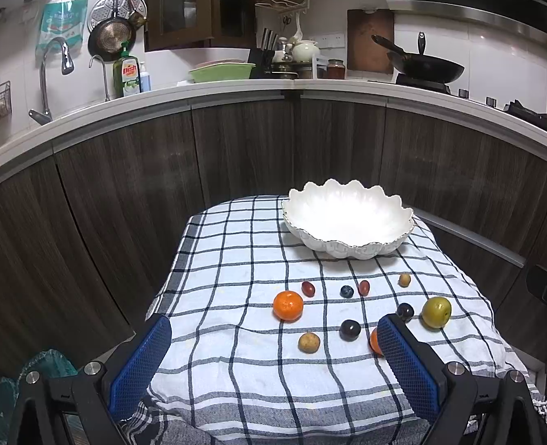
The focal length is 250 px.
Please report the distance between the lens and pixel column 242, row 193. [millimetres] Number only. 897
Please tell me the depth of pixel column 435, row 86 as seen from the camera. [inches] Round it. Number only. 26
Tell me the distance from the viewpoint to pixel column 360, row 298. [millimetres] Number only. 372
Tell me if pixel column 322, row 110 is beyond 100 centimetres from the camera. no
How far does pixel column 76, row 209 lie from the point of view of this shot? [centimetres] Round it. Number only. 49
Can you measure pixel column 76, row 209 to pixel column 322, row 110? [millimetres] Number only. 841
